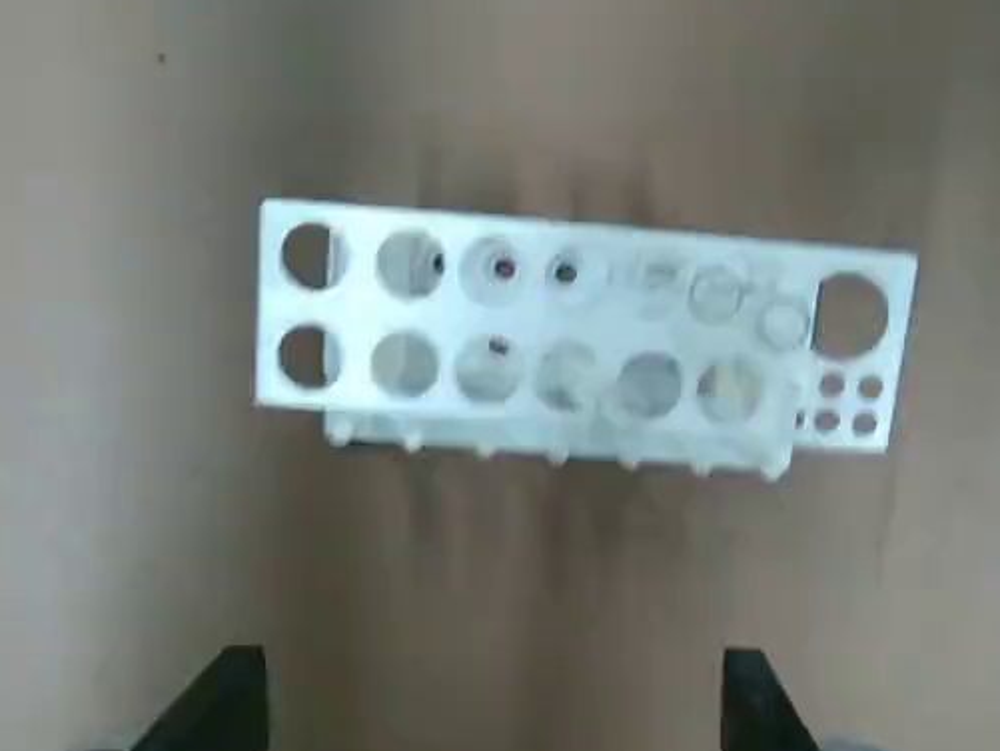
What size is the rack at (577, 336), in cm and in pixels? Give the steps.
True size ≈ 22.2 cm
Opposite edges: (257, 316), (901, 370)
Size in pixels = √((901 - 257)² + (370 - 316)²) = 646 px
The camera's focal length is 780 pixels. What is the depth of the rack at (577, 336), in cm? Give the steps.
Depth = focal length × true size / size in pixels = 780 × 22.2 / 646 = 26.8 cm
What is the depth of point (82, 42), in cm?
33.6
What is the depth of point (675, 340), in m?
0.26
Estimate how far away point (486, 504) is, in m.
0.37
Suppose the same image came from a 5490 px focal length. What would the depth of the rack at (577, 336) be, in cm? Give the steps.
Depth = focal length × true size / size in pixels = 5490 × 22.2 / 646 = 188.7 cm
